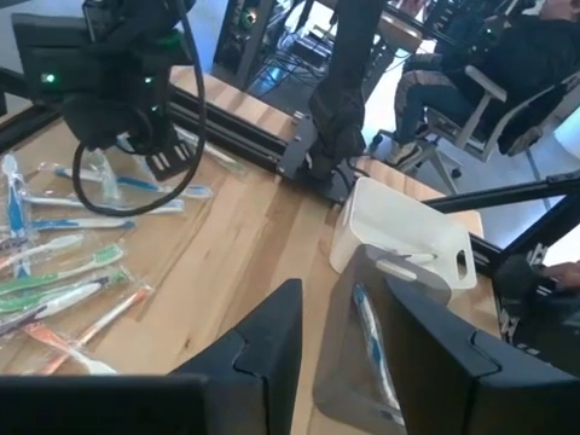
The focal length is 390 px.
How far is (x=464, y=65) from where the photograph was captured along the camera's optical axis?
1873 millimetres

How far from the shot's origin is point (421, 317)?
78mm

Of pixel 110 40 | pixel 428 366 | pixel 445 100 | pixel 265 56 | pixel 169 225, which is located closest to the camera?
pixel 428 366

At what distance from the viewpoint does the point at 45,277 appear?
0.396m

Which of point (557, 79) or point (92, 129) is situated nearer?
point (92, 129)

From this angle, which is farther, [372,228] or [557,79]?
[557,79]

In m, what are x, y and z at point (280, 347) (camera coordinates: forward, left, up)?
(0.066, 0.001, -0.022)

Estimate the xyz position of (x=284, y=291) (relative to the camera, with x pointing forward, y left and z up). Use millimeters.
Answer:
(95, 1, -18)

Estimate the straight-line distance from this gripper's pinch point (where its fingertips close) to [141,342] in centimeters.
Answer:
34.3

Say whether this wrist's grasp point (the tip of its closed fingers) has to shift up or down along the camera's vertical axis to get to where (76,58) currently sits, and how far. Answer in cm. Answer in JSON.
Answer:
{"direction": "up", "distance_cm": 16.2}

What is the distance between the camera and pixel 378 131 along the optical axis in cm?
256.7

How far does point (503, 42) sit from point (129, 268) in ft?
6.329

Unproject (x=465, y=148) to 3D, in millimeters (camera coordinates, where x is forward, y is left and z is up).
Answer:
(2118, -977, 386)

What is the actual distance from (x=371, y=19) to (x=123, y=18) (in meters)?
0.271

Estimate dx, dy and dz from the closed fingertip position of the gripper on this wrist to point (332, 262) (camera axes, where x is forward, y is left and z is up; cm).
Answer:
(44.5, -4.5, -4.4)

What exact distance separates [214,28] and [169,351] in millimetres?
2798

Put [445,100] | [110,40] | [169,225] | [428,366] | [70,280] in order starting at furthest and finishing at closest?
[445,100], [169,225], [70,280], [110,40], [428,366]

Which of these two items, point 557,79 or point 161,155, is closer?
point 161,155

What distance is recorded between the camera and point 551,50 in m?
1.660

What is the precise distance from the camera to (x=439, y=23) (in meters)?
1.918

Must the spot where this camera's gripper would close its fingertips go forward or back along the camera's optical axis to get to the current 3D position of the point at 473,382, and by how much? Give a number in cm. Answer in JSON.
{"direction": "back", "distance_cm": 5.2}

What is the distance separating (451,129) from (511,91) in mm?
375

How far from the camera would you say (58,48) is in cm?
35.1

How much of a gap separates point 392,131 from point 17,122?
225.9 centimetres

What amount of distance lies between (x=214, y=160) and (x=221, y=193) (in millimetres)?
73

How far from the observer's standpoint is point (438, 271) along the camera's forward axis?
1.901 feet

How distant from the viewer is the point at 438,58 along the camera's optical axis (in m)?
1.969
